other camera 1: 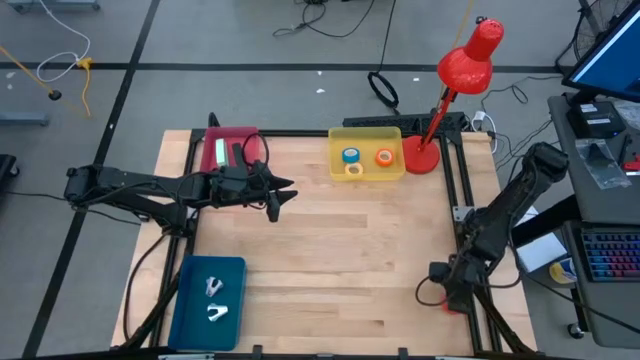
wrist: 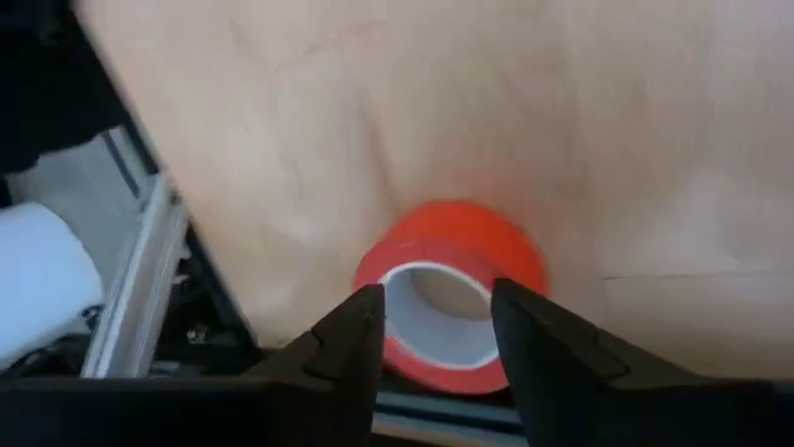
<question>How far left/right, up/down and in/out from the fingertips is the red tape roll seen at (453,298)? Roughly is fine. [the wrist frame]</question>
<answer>Move the gripper 1 cm to the right, 2 cm down and 3 cm forward.</answer>
